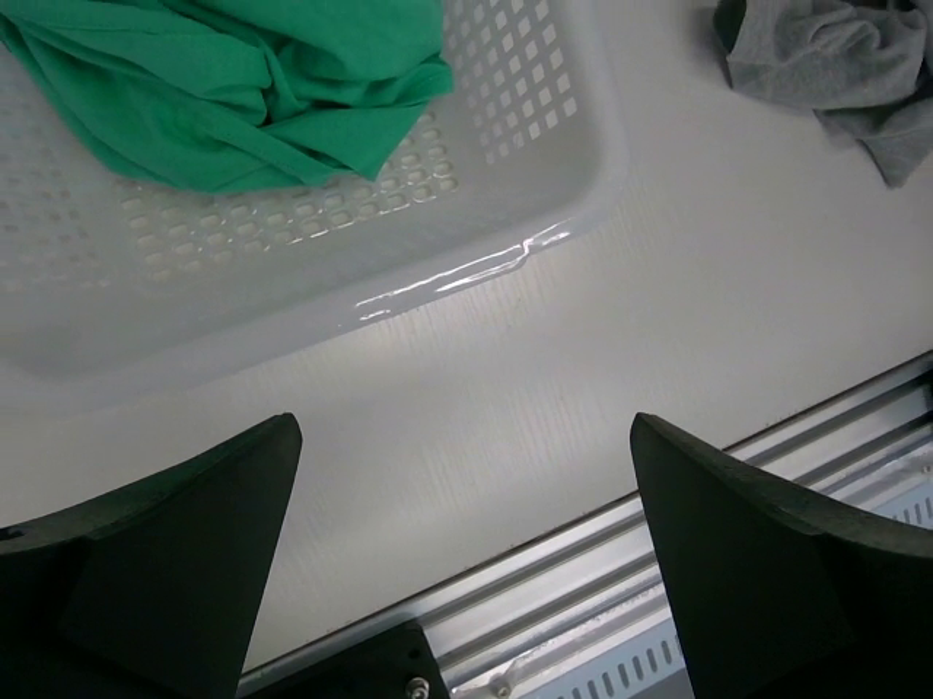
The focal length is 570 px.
Operator: Seen through the front of a slide of this image, which side holds the white basket at (140, 287), right or left?
a) right
b) left
Robot: b)
Operator: Imagine wiping the image blank with a sideways stroke beginning at the right border. Does the green cloth at (206, 95) vanish ahead of the centre point?
a) no
b) yes
Robot: a)
